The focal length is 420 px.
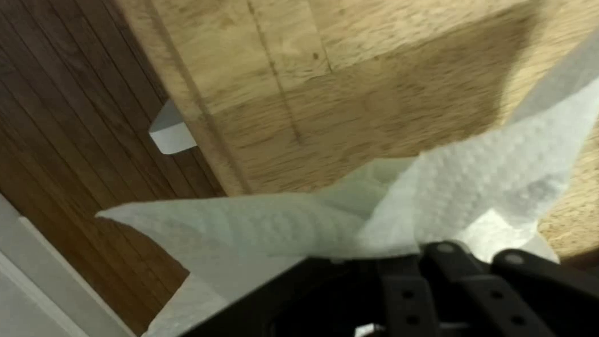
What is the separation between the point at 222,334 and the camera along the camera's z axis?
0.09 metres

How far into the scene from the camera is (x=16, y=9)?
1077 millimetres

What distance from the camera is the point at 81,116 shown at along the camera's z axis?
122.3 cm

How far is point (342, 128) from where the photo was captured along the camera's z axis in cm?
24.6

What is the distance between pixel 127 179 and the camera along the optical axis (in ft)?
4.37

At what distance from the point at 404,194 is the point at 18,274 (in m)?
1.50

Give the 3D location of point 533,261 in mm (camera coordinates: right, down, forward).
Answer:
(66, 26, 114)

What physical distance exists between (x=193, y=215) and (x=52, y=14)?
1.17 metres

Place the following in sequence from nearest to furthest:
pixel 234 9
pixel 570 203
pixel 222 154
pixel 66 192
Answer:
pixel 234 9
pixel 222 154
pixel 570 203
pixel 66 192

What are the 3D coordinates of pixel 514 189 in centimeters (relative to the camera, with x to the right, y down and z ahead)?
(7.3, 0.7, 13.8)

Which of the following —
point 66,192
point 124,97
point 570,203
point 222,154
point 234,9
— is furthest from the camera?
point 66,192

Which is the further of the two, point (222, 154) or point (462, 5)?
point (222, 154)

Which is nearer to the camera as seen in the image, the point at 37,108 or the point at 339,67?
the point at 339,67

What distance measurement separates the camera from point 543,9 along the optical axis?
217mm

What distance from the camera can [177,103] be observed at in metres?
0.24

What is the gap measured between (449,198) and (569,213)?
0.21 m

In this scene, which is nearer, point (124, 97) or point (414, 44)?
point (414, 44)

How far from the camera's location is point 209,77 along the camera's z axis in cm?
22.7

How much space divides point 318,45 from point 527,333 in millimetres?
175

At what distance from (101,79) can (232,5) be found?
1097mm

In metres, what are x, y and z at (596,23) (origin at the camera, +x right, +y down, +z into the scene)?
(0.163, -0.079, 0.223)

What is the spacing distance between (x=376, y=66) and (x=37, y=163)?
1342 mm

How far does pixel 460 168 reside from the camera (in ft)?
0.44
